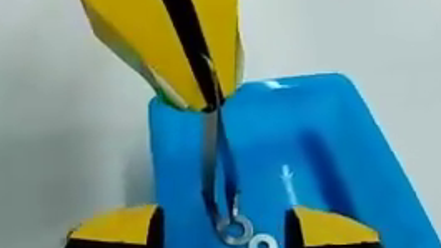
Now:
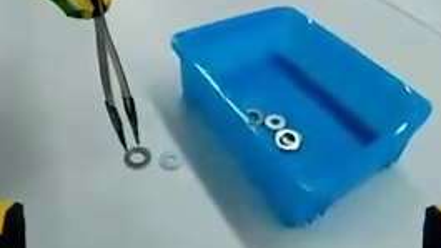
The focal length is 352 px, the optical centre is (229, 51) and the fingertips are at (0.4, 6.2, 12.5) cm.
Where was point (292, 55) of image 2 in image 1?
[328, 138]
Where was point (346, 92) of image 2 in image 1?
[371, 211]
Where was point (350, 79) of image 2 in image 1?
[378, 194]
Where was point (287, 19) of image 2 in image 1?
[337, 89]
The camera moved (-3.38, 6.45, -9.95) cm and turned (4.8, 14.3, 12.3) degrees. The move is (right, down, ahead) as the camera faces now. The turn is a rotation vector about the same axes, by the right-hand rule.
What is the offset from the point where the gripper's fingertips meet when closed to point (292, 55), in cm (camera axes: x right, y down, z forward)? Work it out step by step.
In image 1: (328, 138)
Lens distortion: small
Without the rotation = (328, 138) rotated by (-4.8, -14.3, -12.3) degrees = (258, 152)
Shift in y = 152 - 55 = 97 px
Pixels from centre = 152 - 51 = 101 px
Depth = (focal length * move down - pixels from centre * move ahead) / shift = (352 * 6.45 - 101 * (-9.95)) / 97 = (2270.4 - (-1004.95)) / 97 = 3275.35 / 97 = 33.8 cm
Right of the camera = (x - centre x) * depth / focal length = (292 - 229) * 33.8 / 352 = 6.0 cm
Down from the camera = (y - centre y) * depth / focal length = (55 - 51) * 33.8 / 352 = 0.4 cm
From the fingertips = (right, down, depth) - fingertips = (6.0, 0.4, 33.8) - (0.4, 6.2, 12.5) = (5.6, -5.8, 21.3) cm
Is that point where the fingertips would close? no
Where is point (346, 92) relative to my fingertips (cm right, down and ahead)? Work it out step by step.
In image 1: (371, 211)
Lens distortion: too large to triangulate
Depth by eye ~ 27.5 cm
Right of the camera ~ 9.6 cm
Down from the camera ~ 3.3 cm
From the fingertips = (right, down, depth) - fingertips = (9.6, 3.3, 27.5) - (0.4, 6.2, 12.5) = (9.2, -2.9, 15.0) cm
Is that point where the fingertips would close? no
